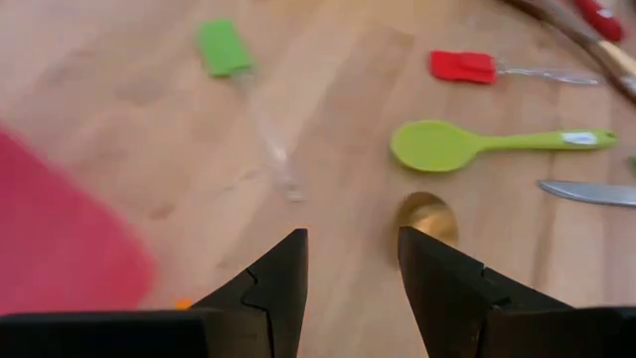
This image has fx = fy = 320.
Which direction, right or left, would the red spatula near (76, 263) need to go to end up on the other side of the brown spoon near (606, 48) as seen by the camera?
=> right
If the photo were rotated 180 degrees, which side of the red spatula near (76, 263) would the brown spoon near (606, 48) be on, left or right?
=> left
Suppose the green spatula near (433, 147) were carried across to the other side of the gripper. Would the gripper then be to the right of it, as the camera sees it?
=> yes
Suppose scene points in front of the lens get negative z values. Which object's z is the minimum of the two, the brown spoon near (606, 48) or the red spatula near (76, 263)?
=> the brown spoon
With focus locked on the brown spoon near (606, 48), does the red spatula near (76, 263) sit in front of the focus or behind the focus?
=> in front of the focus
